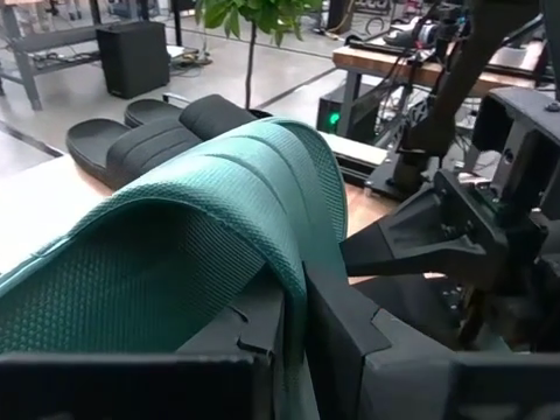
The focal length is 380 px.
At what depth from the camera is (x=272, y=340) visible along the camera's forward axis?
63 mm

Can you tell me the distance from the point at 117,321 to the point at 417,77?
1.690 meters

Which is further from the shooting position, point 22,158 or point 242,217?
point 22,158

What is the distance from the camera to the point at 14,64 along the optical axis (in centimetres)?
329.4

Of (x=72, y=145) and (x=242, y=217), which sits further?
(x=72, y=145)

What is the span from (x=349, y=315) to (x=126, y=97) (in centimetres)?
377.5

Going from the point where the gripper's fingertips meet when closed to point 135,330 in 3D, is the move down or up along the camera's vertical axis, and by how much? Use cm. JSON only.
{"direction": "down", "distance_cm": 2.0}

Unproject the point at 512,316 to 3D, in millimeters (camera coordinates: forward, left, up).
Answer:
(173, -105, -48)

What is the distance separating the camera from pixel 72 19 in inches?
137.30

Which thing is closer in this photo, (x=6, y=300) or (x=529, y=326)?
(x=6, y=300)

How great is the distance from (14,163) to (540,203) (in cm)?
290.2

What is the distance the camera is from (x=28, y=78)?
120.66 inches

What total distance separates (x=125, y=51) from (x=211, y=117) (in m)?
3.314

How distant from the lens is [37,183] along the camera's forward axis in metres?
0.408

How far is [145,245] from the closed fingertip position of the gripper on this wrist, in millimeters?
52

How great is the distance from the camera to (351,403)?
0.204 ft

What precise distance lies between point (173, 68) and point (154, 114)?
161.02 inches

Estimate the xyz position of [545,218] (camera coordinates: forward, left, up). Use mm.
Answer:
(179, -123, -4)

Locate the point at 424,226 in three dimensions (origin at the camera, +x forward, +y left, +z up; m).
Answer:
(0.217, -0.081, -0.010)

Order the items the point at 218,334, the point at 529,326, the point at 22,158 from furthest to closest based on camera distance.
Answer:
1. the point at 22,158
2. the point at 529,326
3. the point at 218,334

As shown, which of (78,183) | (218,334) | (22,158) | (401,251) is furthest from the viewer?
(22,158)

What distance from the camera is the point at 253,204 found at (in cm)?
9.1

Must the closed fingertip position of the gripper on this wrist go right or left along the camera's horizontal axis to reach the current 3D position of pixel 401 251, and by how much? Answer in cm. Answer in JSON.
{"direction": "right", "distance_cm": 5.9}

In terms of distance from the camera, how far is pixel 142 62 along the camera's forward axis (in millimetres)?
3412

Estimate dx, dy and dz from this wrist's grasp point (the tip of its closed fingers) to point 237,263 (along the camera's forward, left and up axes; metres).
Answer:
(0.027, 0.021, 0.001)

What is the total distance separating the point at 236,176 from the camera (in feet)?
0.321

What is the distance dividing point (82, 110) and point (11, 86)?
1.014 metres
